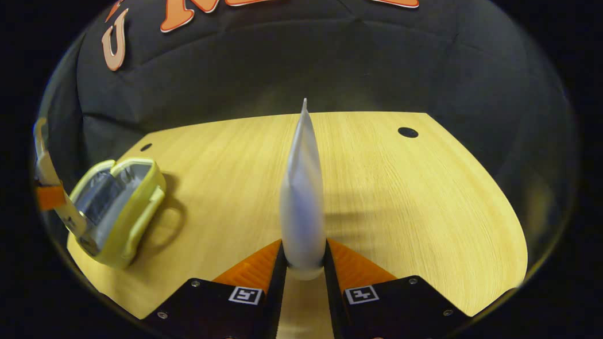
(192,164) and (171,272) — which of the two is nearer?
(171,272)

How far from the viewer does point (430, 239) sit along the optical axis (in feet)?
0.637

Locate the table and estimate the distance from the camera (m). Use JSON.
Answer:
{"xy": [420, 201], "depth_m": 0.249}

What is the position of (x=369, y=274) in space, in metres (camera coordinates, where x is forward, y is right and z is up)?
(0.087, 0.040, -0.071)

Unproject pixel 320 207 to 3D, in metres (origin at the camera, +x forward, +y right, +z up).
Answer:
(0.112, 0.012, -0.027)

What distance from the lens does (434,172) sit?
0.293m

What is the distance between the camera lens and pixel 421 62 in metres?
0.347

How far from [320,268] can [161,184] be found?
344 millimetres

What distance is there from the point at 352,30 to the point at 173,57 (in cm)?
49.3

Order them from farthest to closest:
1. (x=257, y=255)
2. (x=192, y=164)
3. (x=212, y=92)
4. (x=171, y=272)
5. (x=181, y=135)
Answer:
(x=181, y=135) → (x=212, y=92) → (x=192, y=164) → (x=171, y=272) → (x=257, y=255)

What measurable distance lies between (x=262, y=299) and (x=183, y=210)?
0.291 metres

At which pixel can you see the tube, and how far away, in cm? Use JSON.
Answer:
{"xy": [302, 196], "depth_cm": 10.4}

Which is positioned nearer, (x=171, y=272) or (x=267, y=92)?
(x=171, y=272)

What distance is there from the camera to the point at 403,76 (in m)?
0.397

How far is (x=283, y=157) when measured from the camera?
377mm

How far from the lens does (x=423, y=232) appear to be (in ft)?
0.678

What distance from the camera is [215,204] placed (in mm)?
290

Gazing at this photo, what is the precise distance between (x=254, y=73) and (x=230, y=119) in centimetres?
20.1

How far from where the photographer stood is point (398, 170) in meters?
0.312
